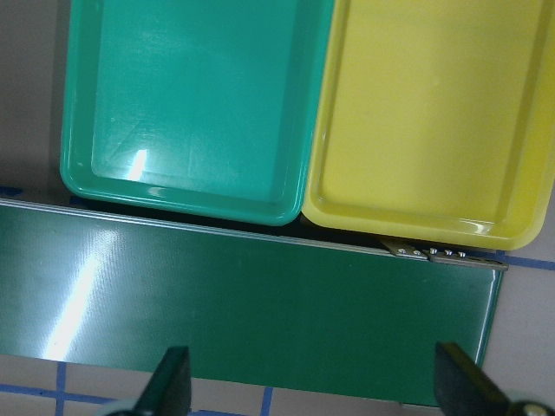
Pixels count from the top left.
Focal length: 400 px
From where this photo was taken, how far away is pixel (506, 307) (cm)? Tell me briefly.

The camera is 47.1 centimeters from pixel (506, 307).

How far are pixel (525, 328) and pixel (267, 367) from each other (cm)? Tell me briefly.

Straight line: 31.3 centimeters.

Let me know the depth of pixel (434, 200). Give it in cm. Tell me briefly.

The camera is 44.5 centimeters from pixel (434, 200).

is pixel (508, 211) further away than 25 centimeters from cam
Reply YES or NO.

YES

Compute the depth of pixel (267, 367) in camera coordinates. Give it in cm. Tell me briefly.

40.2 centimeters or so.

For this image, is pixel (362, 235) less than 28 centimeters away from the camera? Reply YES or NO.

NO

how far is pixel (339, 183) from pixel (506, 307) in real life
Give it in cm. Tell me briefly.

That's roughly 24.9 centimeters.

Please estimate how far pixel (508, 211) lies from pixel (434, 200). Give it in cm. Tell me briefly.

Approximately 8.3 centimeters.

